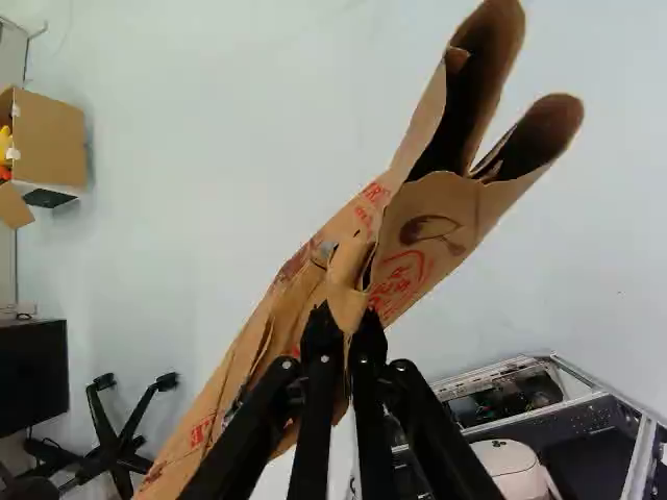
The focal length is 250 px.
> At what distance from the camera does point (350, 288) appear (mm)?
140mm
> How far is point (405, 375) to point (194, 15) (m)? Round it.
1.73m
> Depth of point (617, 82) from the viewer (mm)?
718mm
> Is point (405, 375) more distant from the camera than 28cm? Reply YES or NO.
NO
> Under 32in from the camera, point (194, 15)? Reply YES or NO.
NO
